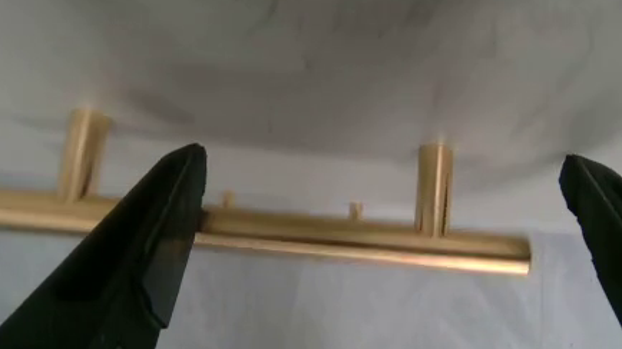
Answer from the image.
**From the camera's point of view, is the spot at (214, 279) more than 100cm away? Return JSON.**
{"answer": false}

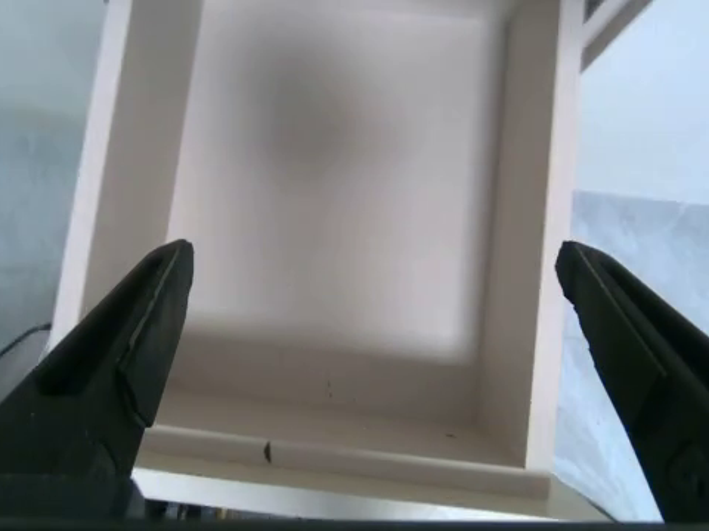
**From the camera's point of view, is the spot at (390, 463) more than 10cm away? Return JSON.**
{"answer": true}

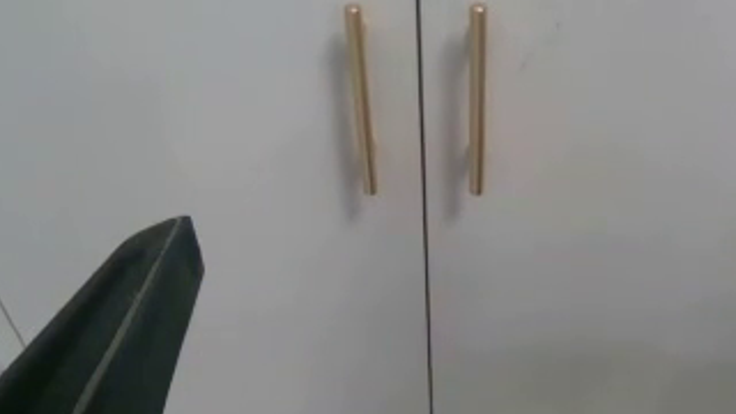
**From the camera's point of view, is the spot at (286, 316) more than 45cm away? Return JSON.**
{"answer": true}

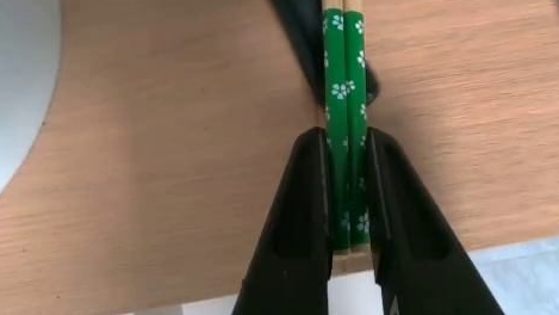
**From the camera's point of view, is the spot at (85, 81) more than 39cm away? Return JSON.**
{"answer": false}

